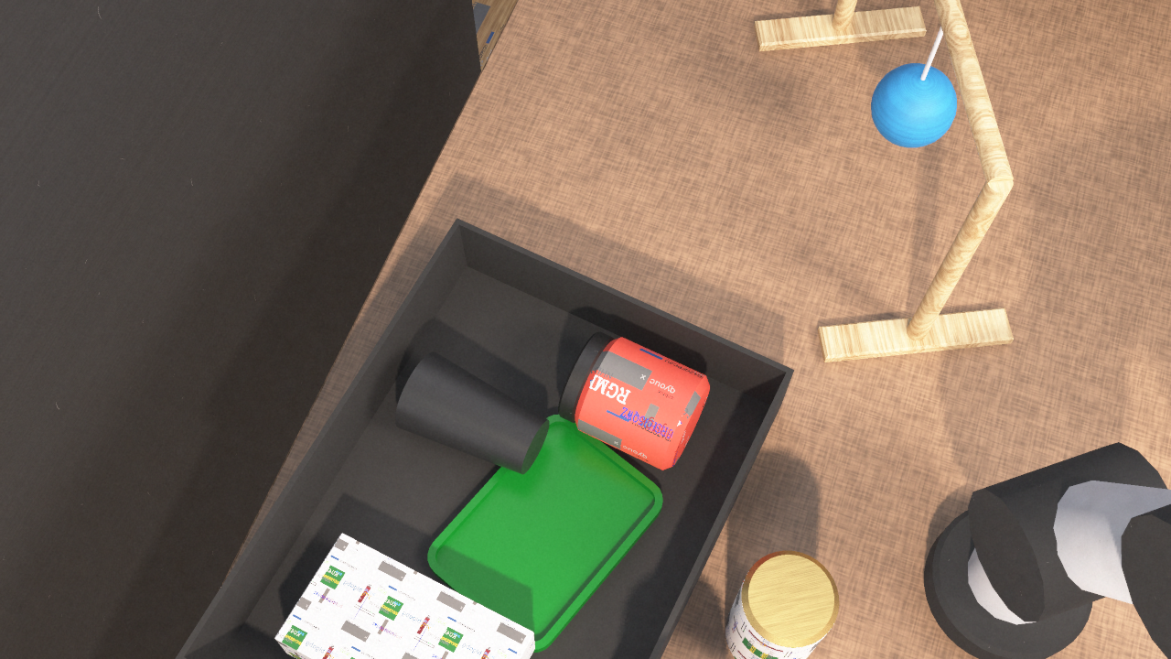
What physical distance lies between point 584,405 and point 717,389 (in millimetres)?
135

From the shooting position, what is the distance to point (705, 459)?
1.002 metres

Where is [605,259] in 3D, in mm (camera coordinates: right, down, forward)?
(17, -61, 1085)

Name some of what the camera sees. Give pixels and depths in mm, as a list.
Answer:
- can (782, 608): 832 mm
- jar (633, 399): 940 mm

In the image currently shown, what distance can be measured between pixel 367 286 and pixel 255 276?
0.372m

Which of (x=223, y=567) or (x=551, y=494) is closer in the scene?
(x=551, y=494)

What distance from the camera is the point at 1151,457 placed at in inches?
39.54

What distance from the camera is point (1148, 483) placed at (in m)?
0.783

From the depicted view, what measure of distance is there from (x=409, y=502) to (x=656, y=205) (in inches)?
13.51

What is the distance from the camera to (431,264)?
39.29 inches

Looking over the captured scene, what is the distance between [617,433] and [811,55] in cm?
45.1

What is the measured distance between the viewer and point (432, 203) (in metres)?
1.110

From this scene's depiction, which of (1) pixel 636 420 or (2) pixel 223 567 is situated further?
(2) pixel 223 567

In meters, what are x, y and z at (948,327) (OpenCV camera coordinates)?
(0.305, -0.002, 1.042)

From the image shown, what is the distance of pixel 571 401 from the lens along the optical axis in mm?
958

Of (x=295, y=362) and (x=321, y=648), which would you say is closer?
(x=321, y=648)

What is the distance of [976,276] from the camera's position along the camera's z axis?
107.5 cm

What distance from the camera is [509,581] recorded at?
0.958 metres
